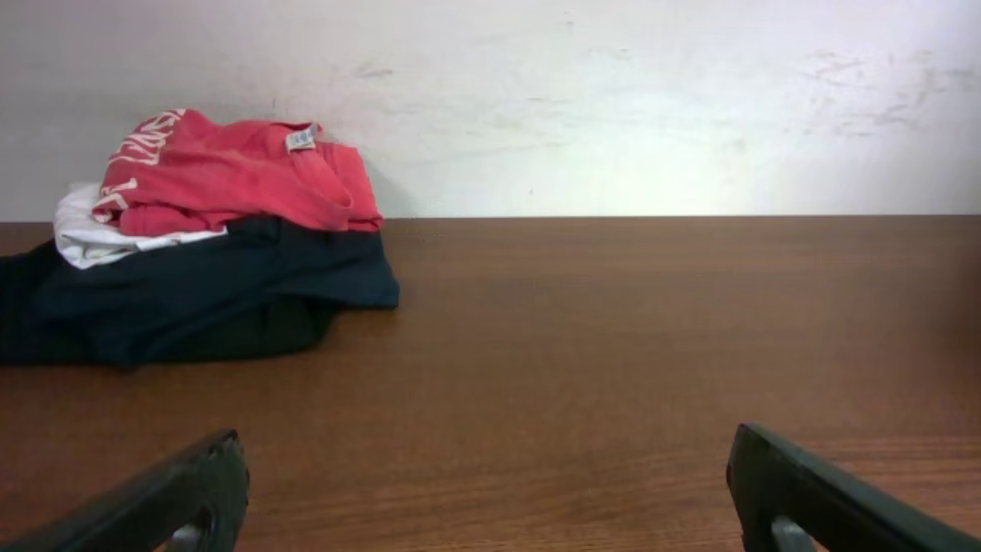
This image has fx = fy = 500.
(1) which way do i move the gripper sideways to line up with the cloth @ (200, 174)? Format: JSON
Solution: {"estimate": "left"}
(2) Does the fabric @ (138, 307) sit right of your fingertips? Format: JSON
Solution: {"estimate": false}
